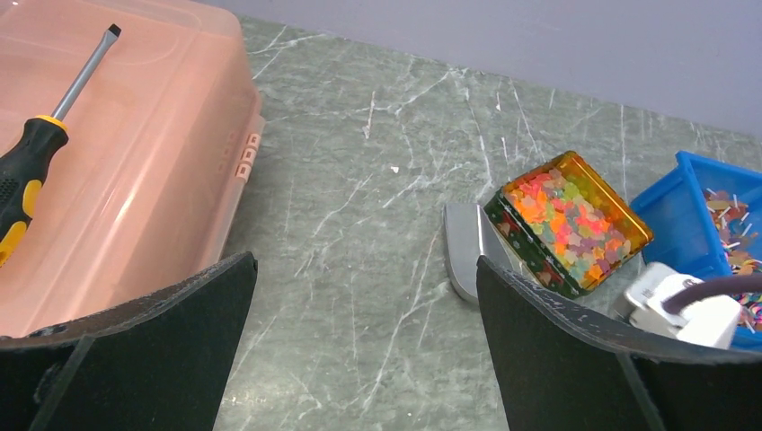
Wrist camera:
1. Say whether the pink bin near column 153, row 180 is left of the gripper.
yes
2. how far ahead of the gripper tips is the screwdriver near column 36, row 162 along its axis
I'd say 0.077 m.
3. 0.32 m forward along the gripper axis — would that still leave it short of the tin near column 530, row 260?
no
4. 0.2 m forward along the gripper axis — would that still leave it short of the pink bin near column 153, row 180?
no
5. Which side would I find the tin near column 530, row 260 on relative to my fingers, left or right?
Right, judging by the image.
